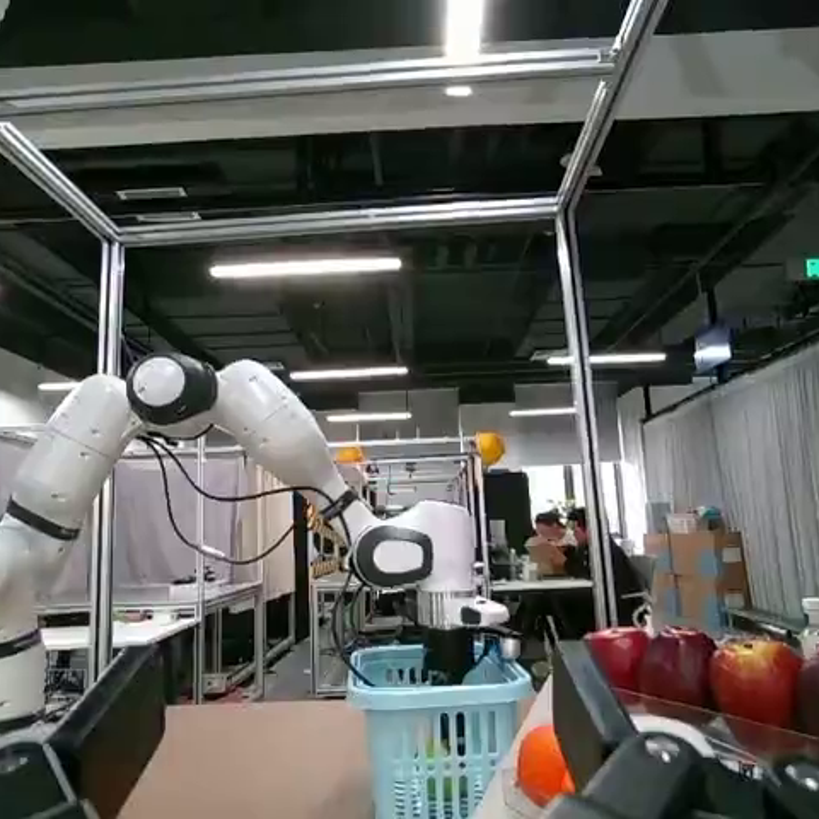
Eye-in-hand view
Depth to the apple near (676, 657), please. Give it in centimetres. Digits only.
58.5

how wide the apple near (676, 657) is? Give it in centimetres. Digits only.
6.0

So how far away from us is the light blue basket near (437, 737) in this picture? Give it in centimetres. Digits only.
78.1

